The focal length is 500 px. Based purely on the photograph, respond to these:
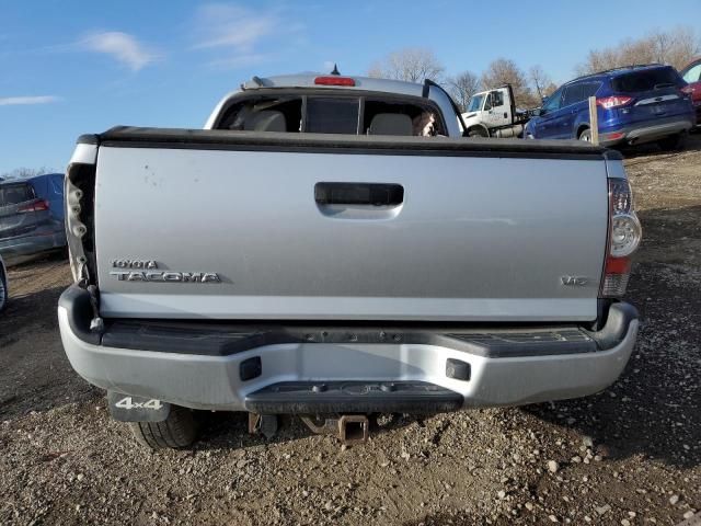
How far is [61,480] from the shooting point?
277 cm

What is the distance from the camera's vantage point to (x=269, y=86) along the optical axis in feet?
12.1

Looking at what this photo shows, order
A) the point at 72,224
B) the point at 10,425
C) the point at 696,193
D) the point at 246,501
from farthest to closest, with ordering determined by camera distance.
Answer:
the point at 696,193 > the point at 10,425 > the point at 246,501 > the point at 72,224

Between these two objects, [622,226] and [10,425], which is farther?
[10,425]

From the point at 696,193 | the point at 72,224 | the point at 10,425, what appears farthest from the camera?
the point at 696,193

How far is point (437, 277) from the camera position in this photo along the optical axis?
6.90ft

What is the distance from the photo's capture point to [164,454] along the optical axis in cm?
296

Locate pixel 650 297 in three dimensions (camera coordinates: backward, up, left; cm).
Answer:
(-485, -33, -290)

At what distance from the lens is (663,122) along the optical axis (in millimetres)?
10406

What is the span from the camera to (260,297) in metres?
2.10

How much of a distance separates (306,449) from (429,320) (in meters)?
1.30

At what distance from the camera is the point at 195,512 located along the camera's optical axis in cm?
251

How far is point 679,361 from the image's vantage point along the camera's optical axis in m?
3.71

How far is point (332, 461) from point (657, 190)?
897 centimetres

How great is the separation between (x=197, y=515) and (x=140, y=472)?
21.0 inches

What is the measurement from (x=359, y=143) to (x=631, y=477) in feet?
7.29

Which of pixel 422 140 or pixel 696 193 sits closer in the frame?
pixel 422 140

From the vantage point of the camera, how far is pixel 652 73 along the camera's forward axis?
34.3 ft

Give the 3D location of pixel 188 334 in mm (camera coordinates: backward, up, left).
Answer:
(-2049, -293, 660)

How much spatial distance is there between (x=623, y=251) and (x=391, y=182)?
1.03 m

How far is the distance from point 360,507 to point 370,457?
401mm

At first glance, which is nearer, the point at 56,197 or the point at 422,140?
the point at 422,140

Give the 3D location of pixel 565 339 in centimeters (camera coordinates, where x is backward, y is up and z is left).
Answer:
(-211, -32, -91)
